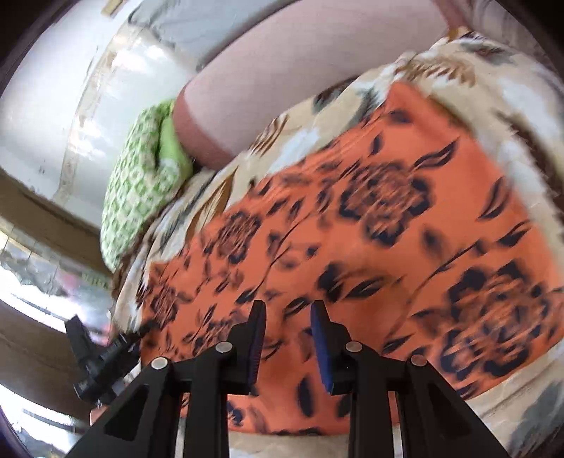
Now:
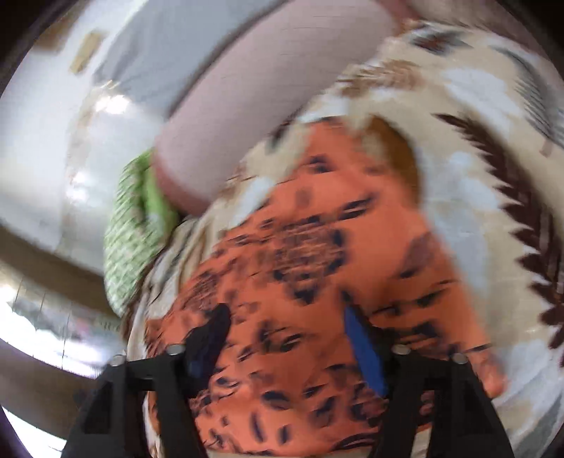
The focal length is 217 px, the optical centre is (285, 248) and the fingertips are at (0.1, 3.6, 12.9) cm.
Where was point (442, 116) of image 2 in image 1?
[497, 114]
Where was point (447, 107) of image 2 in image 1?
[501, 107]
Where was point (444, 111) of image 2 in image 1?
[499, 109]
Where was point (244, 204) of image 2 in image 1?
[286, 154]
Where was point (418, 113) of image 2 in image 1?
[475, 104]
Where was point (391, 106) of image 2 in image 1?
[450, 92]
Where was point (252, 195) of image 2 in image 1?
[296, 145]
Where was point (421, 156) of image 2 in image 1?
[479, 137]
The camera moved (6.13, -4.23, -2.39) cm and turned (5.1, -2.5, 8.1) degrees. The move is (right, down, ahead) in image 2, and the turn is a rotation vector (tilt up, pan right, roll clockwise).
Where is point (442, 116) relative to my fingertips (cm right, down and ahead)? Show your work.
In image 1: (497, 114)
Lens distortion: too large to triangulate
Depth ≈ 13.7 cm
Right of the camera ≈ 15.0 cm
Down from the camera ≈ -12.6 cm
Offset = (right, down, depth) - fingertips = (15.0, -12.6, 13.7) - (0.1, 3.6, 12.9) = (14.9, -16.2, 0.8) cm
If I closed now, would that point be between the fingertips? no
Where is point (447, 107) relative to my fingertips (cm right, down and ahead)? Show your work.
In image 1: (501, 107)
Lens distortion: too large to triangulate
Depth ≈ 13.2 cm
Right of the camera ≈ 15.7 cm
Down from the camera ≈ -13.8 cm
Offset = (right, down, depth) - fingertips = (15.7, -13.8, 13.2) - (0.1, 3.6, 12.9) = (15.6, -17.4, 0.3) cm
If I closed now, would that point be between the fingertips? no
